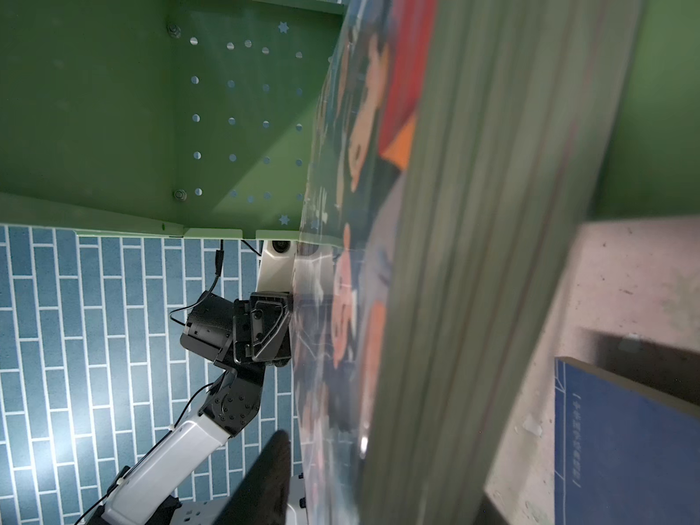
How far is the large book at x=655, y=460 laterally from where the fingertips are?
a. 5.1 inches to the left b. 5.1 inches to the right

b

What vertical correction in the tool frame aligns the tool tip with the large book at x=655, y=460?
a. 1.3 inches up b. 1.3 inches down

b

